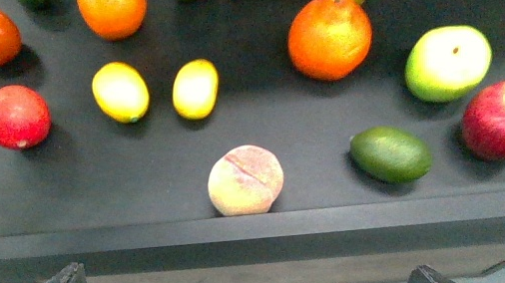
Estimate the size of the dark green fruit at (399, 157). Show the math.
True size ≈ 8.0 cm
Edge pixels: (351, 143), (430, 167)
Size in the image = √((430 − 351)² + (167 − 143)²) = 83 px
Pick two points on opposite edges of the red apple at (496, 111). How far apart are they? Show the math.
True size ≈ 7.7 cm
Edge pixels: (496, 84), (496, 159)
Size in the image = 159 − 84 = 75 px
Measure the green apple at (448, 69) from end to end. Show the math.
True size ≈ 8.2 cm
Edge pixels: (448, 26), (448, 102)
Size in the image = 102 − 26 = 76 px
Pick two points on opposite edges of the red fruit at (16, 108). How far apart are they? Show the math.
True size ≈ 7.7 cm
Edge pixels: (16, 85), (16, 149)
Size in the image = 149 − 85 = 64 px
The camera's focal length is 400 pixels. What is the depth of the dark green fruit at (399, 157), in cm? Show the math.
Distance from the camera = focal length × true size ÷ size in the image = 400 × 8.0 ÷ 83 = 38.6 cm
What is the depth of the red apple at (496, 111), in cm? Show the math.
Distance from the camera = focal length × true size ÷ size in the image = 400 × 7.7 ÷ 75 = 41.1 cm
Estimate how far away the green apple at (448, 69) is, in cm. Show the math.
Distance from the camera = focal length × true size ÷ size in the image = 400 × 8.2 ÷ 76 = 43.2 cm
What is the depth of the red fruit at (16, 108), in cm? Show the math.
Distance from the camera = focal length × true size ÷ size in the image = 400 × 7.7 ÷ 64 = 48.1 cm
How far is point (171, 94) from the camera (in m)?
0.514
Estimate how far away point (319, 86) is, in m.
0.489
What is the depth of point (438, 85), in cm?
42.9
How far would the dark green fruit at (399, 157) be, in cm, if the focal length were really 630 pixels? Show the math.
Distance from the camera = focal length × true size ÷ size in the image = 630 × 8.0 ÷ 83 = 60.7 cm
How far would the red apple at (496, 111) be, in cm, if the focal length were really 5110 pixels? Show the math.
Distance from the camera = focal length × true size ÷ size in the image = 5110 × 7.7 ÷ 75 = 524.6 cm
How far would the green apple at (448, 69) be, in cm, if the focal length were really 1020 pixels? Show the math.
Distance from the camera = focal length × true size ÷ size in the image = 1020 × 8.2 ÷ 76 = 110.1 cm
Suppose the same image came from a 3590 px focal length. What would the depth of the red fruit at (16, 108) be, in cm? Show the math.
Distance from the camera = focal length × true size ÷ size in the image = 3590 × 7.7 ÷ 64 = 431.9 cm
